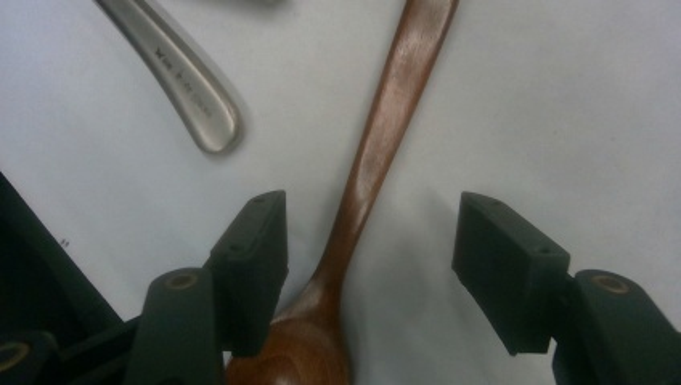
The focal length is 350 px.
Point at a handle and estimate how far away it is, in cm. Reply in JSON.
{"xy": [195, 92], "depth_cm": 11.4}
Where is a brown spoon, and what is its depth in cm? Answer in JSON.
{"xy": [301, 358], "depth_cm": 8.3}
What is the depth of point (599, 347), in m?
0.053
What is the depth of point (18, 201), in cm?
12.4
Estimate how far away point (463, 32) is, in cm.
11.5
